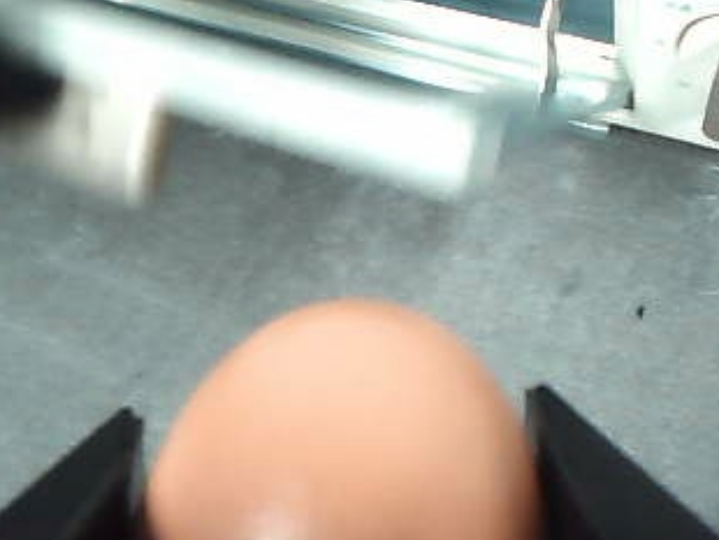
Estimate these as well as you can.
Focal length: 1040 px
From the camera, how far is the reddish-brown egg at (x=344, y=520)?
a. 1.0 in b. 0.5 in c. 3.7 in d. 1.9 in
c.
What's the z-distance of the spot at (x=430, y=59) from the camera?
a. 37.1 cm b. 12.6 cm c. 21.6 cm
a.
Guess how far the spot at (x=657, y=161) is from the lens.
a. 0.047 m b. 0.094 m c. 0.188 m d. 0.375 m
d.
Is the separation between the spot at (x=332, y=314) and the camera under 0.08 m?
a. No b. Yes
a.
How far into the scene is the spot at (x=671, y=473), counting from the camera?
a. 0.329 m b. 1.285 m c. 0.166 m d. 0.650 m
a.
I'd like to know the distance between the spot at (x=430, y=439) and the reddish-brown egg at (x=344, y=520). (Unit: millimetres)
11 mm
